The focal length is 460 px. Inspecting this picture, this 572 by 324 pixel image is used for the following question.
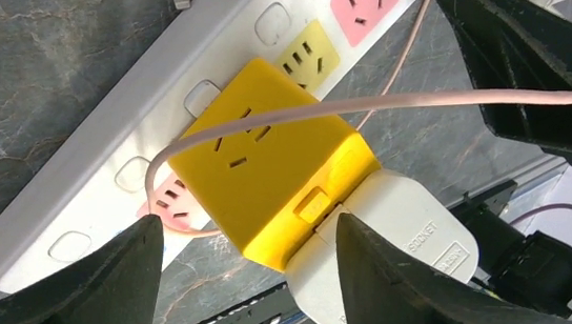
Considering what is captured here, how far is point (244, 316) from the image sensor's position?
38.1cm

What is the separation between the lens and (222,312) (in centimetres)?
35.6

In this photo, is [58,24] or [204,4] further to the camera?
[204,4]

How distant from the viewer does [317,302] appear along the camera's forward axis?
0.555 feet

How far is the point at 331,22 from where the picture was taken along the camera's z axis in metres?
0.20

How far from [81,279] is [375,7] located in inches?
7.13

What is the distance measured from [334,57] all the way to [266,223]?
99 mm

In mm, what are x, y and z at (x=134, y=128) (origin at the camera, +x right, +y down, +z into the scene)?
(-59, -13, 174)

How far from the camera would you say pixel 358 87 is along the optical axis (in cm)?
29.7

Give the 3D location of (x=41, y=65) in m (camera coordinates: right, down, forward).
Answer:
(-0.093, -0.037, 0.166)

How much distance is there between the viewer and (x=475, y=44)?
0.19m

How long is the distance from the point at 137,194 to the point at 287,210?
0.237 feet

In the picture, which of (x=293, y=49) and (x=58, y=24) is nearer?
(x=58, y=24)

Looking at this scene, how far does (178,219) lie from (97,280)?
5.18 inches

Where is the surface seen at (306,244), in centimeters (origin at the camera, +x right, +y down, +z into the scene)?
(0.7, 3.1, 17.1)

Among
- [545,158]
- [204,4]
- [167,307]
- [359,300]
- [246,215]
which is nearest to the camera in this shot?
[359,300]

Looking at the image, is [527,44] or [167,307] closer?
[527,44]

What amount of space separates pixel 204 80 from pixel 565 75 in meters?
0.12

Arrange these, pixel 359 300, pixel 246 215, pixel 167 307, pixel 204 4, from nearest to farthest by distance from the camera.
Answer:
pixel 359 300, pixel 246 215, pixel 204 4, pixel 167 307

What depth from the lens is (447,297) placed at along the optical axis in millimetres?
82

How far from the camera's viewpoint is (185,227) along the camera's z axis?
225 millimetres

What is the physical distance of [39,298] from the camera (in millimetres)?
76

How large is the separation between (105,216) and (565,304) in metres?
0.46
